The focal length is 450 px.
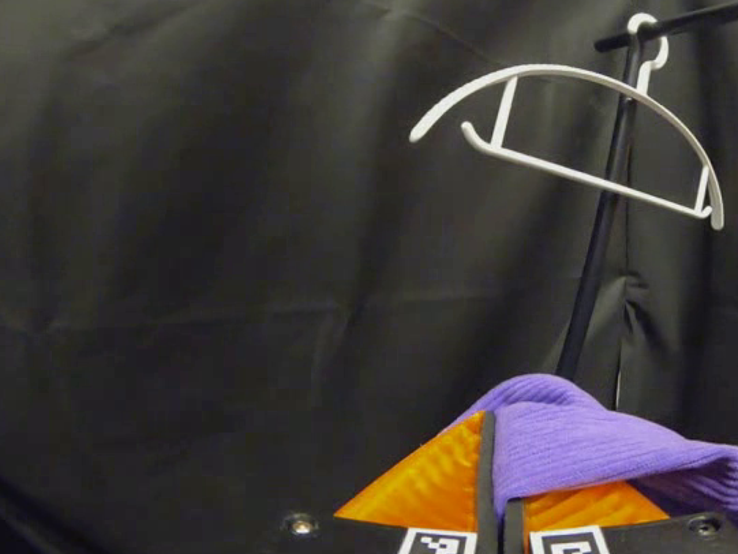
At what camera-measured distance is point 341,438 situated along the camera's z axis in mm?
526

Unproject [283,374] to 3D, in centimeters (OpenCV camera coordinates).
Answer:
(-10.0, 12.3, 47.1)

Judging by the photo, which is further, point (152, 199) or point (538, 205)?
point (538, 205)

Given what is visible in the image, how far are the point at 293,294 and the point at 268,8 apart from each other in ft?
1.09

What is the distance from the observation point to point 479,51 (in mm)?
516

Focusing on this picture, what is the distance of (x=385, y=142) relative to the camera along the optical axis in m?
0.48

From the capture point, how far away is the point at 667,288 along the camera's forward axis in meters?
0.71

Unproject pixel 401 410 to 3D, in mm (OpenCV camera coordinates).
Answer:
(34, 205, 572)

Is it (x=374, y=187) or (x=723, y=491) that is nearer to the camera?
(x=723, y=491)

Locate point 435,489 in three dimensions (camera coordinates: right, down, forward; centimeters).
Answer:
(1.2, 6.0, 9.6)

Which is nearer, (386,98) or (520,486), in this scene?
(520,486)

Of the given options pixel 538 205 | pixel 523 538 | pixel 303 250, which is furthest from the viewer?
pixel 538 205

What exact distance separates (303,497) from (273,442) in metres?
0.11

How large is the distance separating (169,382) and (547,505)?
0.41m

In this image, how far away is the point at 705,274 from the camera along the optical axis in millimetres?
628

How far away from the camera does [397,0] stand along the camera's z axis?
428 millimetres

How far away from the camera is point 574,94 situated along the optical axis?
65.6 centimetres

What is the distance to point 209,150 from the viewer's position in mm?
376

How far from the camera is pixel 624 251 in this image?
79.2 centimetres

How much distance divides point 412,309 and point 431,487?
18.01 inches

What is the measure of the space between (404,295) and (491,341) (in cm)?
19.9

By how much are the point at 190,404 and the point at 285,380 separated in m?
0.12

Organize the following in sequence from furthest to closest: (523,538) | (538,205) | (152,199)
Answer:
(538,205), (152,199), (523,538)
